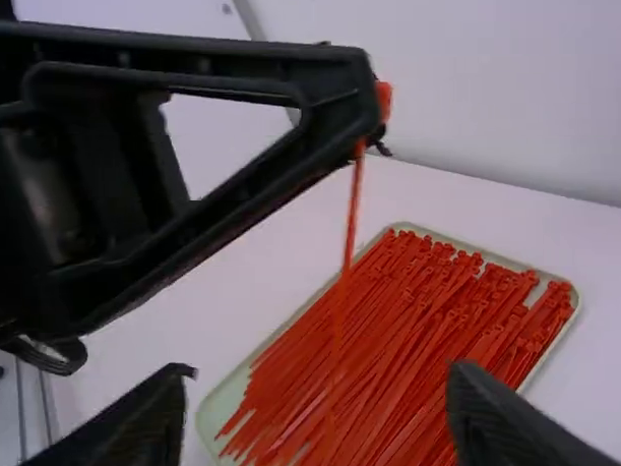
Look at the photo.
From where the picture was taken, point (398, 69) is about 603 mm away.
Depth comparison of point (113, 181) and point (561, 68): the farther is point (561, 68).
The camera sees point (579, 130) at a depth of 456 mm.
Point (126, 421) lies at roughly 67 mm from the camera.
